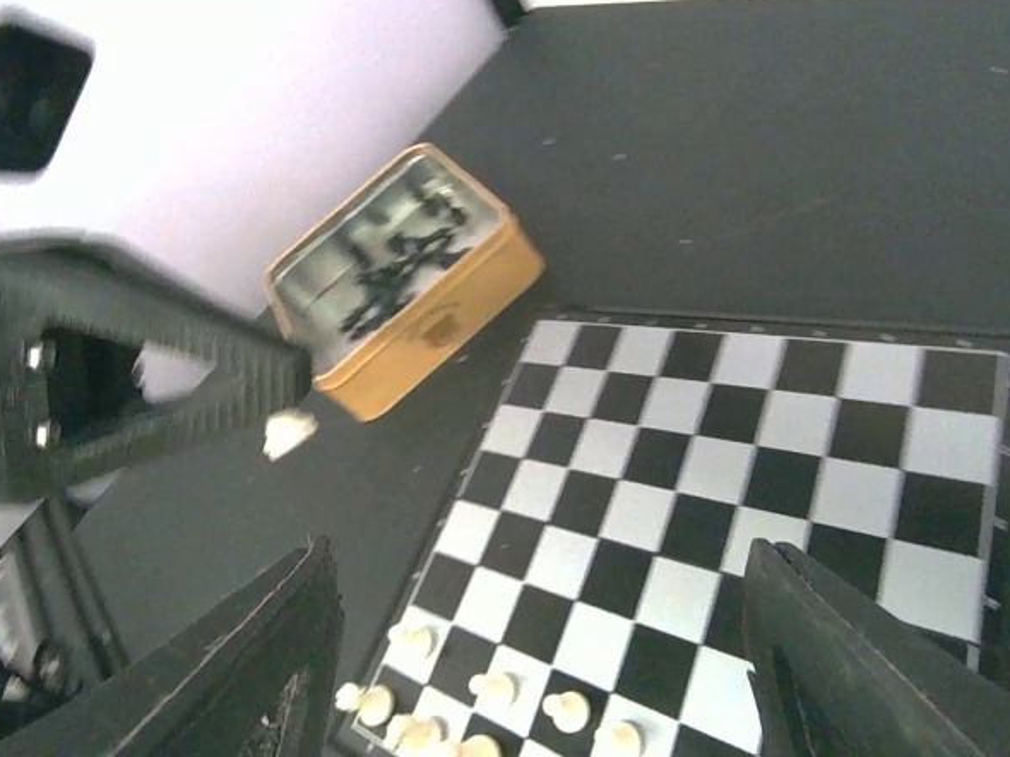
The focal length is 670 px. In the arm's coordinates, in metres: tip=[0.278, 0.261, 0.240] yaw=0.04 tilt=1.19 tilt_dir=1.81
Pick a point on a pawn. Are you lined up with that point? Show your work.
Pawn: at (569, 709)
Spot straight below the gripper: below the picture
Gap right in the picture ≈ -0.089 m
Gap up in the picture ≈ 0.029 m
Picture right, in the arm's axes = (cos(yaw), sin(yaw)) = (cos(0.04), sin(0.04)) = (0.999, 0.040)
Picture up, in the arm's axes = (-sin(yaw), cos(yaw)) = (-0.040, 0.999)
Move = gap right × picture right + gap up × picture up = -0.089 × (0.999, 0.040) + 0.029 × (-0.040, 0.999) = (-0.090, 0.025) m
Target = tip + move = (0.278, 0.261) + (-0.090, 0.025) = (0.188, 0.286) m
Distance to move = √((-0.090)² + 0.025²) = 0.093 m
Lined up (within 0.02 m)? 0.093 ≥ 0.02, so no
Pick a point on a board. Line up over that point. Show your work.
Board: at (653, 444)
Spot straight below the gripper: below the picture
Gap right in the picture ≈ -0.037 m
Gap up in the picture ≈ 0.150 m
Picture right, in the arm's axes = (cos(yaw), sin(yaw)) = (cos(0.04), sin(0.04)) = (0.999, 0.040)
Picture up, in the arm's axes = (-sin(yaw), cos(yaw)) = (-0.040, 0.999)
Move = gap right × picture right + gap up × picture up = -0.037 × (0.999, 0.040) + 0.150 × (-0.040, 0.999) = (-0.043, 0.148) m
Target = tip + move = (0.278, 0.261) + (-0.043, 0.148) = (0.235, 0.409) m
Distance to move = √((-0.043)² + 0.148²) = 0.154 m
Lined up before moving (within 0.02 m)? 0.154 ≥ 0.02, so no
